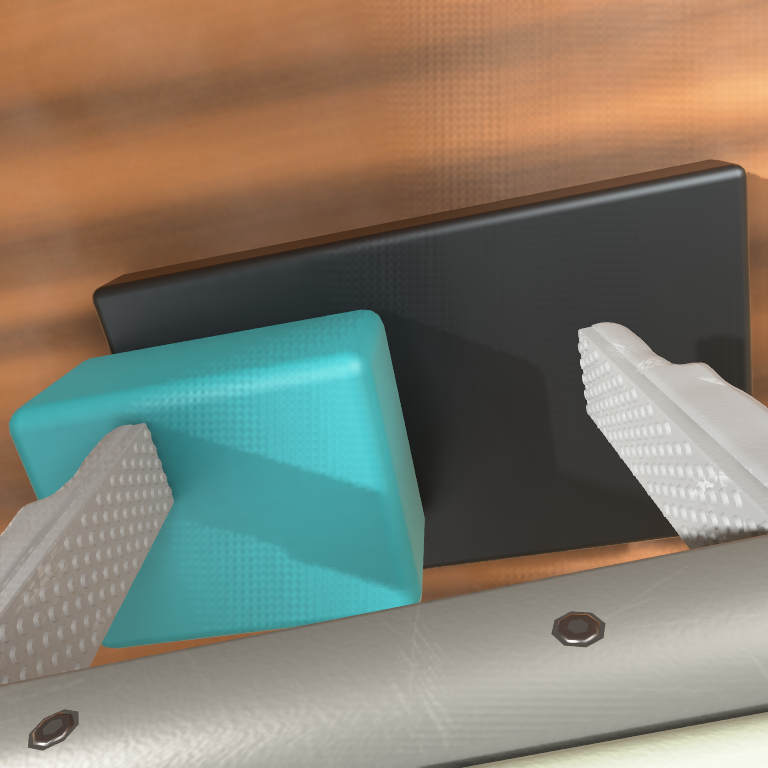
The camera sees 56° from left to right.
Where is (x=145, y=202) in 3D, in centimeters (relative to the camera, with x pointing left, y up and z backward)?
(7.9, 6.0, -24.0)

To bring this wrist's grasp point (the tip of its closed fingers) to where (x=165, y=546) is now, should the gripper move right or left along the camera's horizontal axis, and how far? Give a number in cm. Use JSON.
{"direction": "left", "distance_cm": 5.6}

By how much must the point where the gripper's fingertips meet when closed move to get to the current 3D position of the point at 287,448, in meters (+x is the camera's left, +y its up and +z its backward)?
(0.021, -0.008, 0.001)

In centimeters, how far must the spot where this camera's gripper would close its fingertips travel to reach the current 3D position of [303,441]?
1.8

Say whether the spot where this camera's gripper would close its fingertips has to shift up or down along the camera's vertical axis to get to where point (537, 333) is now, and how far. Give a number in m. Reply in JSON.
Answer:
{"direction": "up", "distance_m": 0.024}

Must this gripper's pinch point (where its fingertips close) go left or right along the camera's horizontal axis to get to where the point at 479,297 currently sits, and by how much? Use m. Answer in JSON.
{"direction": "right", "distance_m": 0.033}

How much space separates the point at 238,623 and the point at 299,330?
86mm

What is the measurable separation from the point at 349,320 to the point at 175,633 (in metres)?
0.104

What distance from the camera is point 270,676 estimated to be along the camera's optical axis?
0.069 metres

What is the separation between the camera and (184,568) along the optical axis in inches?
7.89

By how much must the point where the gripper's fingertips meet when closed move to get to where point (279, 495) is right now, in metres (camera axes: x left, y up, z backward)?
(0.024, -0.021, -0.004)

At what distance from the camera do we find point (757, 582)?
66mm

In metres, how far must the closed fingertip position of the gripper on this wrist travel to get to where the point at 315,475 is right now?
0.020

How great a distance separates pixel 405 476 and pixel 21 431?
0.342 ft

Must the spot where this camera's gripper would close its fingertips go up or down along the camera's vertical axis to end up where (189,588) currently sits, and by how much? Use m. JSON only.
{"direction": "down", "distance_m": 0.049}

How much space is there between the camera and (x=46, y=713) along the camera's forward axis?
71 mm

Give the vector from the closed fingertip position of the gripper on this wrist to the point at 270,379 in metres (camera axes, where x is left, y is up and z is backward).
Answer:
(0.024, 0.010, 0.006)

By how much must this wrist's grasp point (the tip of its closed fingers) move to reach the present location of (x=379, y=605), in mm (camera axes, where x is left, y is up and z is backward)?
(-3, -53, -15)

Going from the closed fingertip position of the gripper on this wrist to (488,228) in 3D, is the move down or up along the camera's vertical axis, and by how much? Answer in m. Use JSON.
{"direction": "up", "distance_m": 0.054}

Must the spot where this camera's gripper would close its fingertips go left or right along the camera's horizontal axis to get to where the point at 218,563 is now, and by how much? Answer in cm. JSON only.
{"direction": "left", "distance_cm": 4.2}
